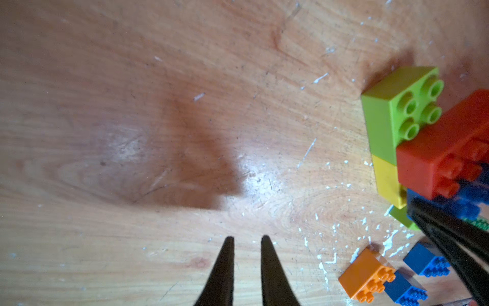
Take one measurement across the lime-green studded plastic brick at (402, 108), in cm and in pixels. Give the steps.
Actual span ≈ 3.8 cm
Edge pixels: (375, 84), (422, 127)
Span in pixels = √((422 − 375)² + (127 − 84)²) = 64 px
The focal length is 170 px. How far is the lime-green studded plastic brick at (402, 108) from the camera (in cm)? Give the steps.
Distance = focal length × actual span / span in pixels = 170 × 3.8 / 64 = 10.1 cm
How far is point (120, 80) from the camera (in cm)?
7.1
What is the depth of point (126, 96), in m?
0.07
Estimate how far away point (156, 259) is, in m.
0.11
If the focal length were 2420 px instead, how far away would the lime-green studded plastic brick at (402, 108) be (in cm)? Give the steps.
Distance = focal length × actual span / span in pixels = 2420 × 3.8 / 64 = 143.7 cm
